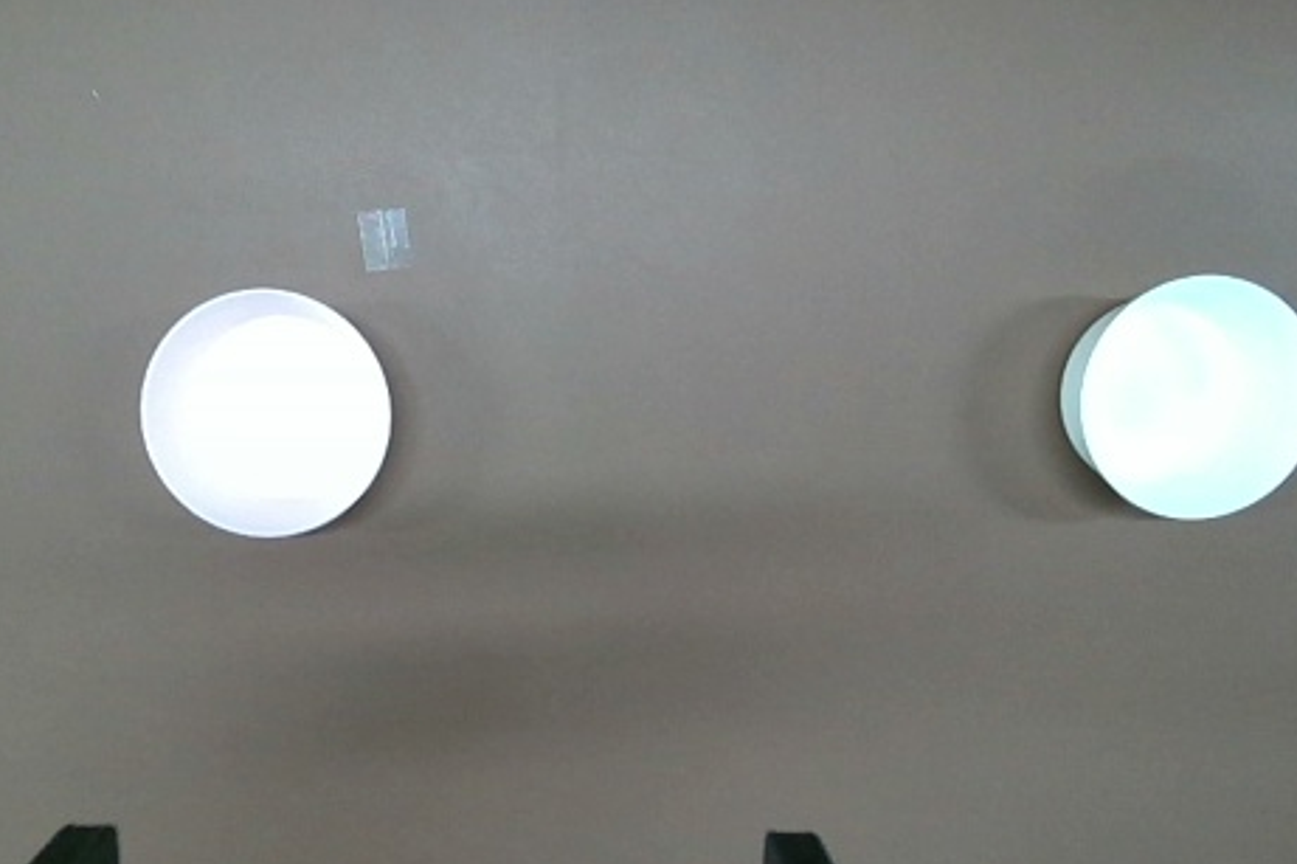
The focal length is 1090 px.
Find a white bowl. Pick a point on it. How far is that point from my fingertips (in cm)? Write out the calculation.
Where the fingertips would meet: at (446, 852), depth ≈ 16.4 cm
White bowl: at (1194, 395), depth ≈ 55.6 cm
Ahead = object depth − fingertip depth = 55.6 − 16.4 = 39.2 cm
Right of the fingertips ≈ 35.9 cm
Down from the fingertips ≈ -8.5 cm
Total distance = √(ahead² + right² + down²) = √(39.2² + 35.9² + (-8.5)²) = 53.8 cm
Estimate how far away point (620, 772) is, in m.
0.592
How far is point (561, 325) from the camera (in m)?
0.563
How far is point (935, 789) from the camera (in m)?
0.593
